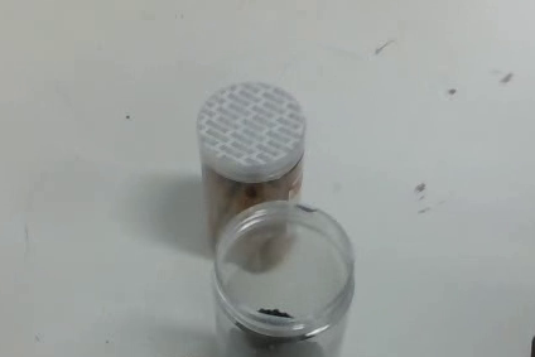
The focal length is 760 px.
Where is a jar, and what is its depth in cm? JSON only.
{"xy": [282, 304], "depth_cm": 32.0}
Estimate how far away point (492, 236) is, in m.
0.538
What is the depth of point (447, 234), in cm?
54.0
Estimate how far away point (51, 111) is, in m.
0.605
